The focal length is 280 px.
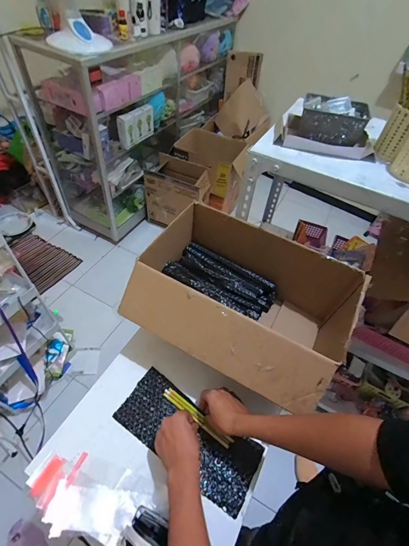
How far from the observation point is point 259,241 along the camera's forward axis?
0.69 metres

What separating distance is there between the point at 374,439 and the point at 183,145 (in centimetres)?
164.5

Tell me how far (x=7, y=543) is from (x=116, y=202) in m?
1.53

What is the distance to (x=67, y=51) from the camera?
1.05m

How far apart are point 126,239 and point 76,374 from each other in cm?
87.5

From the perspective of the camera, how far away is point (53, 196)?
5.871 feet

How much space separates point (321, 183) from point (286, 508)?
615 millimetres

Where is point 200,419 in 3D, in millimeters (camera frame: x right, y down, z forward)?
(-8, 316, 599)

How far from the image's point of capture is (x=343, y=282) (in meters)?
0.65

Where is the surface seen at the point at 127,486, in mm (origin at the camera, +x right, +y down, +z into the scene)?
(-145, 401, 523)

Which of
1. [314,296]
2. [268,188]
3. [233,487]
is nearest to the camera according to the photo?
[233,487]

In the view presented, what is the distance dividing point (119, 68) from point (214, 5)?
87.5 cm

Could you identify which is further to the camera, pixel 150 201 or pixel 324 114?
pixel 150 201

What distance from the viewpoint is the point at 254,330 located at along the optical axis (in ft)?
1.68

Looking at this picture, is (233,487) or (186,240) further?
(186,240)

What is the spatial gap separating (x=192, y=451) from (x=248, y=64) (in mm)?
2195

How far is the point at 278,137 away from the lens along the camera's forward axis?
0.60 metres

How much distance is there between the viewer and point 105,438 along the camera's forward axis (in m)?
0.57

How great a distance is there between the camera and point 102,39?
3.548 ft

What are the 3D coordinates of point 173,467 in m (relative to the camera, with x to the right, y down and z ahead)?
(-0.050, 0.317, 0.453)

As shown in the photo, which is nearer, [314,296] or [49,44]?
[314,296]

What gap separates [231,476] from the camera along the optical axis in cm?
54.4

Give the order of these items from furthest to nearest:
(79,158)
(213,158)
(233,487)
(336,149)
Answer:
(213,158) → (79,158) → (336,149) → (233,487)
